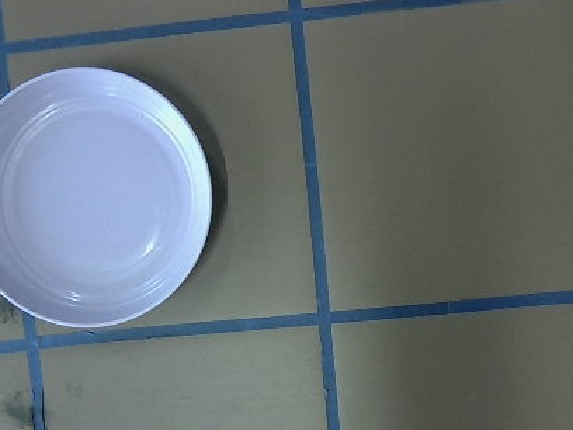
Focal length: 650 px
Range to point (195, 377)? About 20.4 inches.
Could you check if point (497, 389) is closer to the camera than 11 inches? No.
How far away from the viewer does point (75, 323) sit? About 19.9 inches.
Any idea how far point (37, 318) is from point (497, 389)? About 14.6 inches.
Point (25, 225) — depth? About 20.8 inches.
